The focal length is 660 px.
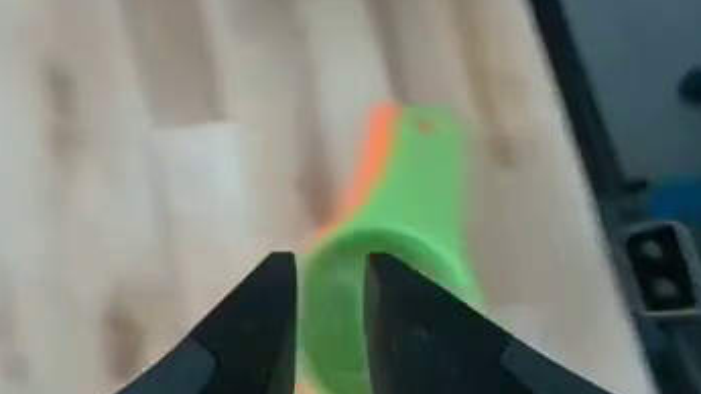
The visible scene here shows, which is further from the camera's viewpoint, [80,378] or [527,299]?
[527,299]

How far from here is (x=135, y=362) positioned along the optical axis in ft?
0.974

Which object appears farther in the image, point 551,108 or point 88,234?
point 551,108

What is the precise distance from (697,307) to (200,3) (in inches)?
11.14

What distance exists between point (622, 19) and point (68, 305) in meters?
1.387

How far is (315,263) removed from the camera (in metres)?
0.274

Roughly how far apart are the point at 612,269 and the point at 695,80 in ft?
3.949

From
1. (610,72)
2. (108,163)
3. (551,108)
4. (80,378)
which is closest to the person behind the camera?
(80,378)

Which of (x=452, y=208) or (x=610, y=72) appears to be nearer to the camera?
(x=452, y=208)

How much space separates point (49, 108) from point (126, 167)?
50 millimetres

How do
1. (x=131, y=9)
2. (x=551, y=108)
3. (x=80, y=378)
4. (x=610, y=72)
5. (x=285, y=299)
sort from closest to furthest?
(x=285, y=299)
(x=80, y=378)
(x=131, y=9)
(x=551, y=108)
(x=610, y=72)

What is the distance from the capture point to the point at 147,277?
1.006 ft

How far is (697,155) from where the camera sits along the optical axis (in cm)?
137.6

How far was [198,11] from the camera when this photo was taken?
344 mm

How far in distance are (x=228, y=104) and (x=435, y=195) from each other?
11.9cm

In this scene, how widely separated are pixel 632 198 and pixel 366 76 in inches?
6.16

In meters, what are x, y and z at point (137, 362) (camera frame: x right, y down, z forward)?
(-0.099, 0.076, 0.297)

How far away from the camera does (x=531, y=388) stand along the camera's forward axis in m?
0.067

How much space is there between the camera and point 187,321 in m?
0.306

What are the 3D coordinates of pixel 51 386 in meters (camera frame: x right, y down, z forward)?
(-0.135, 0.086, 0.286)

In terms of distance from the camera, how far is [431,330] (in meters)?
0.080

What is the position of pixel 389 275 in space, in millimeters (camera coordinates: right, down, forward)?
(5, 11, 98)

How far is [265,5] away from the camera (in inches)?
13.90
